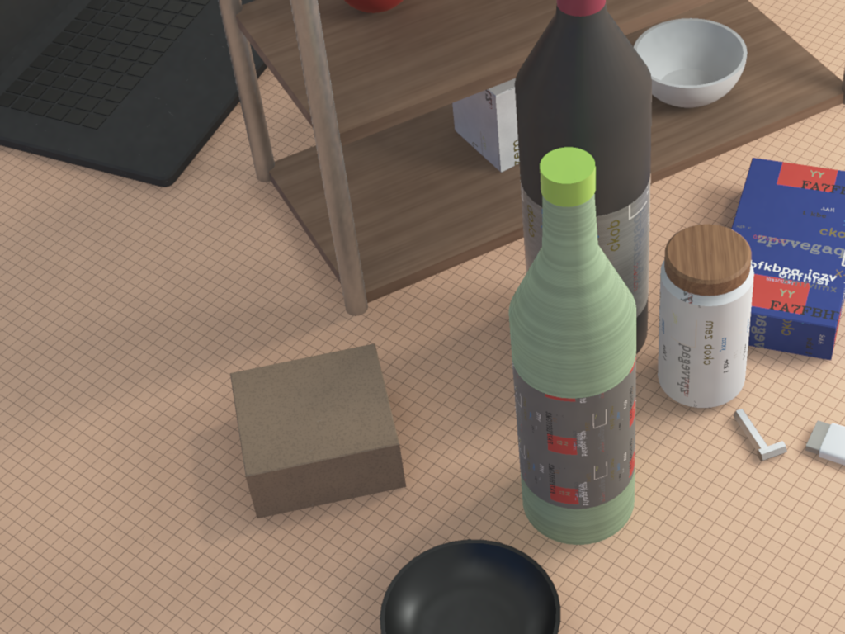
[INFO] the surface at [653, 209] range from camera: 128.0cm
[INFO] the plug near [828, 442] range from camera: 109.4cm
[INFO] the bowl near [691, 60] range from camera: 137.3cm
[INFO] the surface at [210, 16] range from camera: 149.7cm
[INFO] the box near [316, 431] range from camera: 108.9cm
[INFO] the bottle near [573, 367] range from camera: 93.6cm
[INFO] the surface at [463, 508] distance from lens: 109.3cm
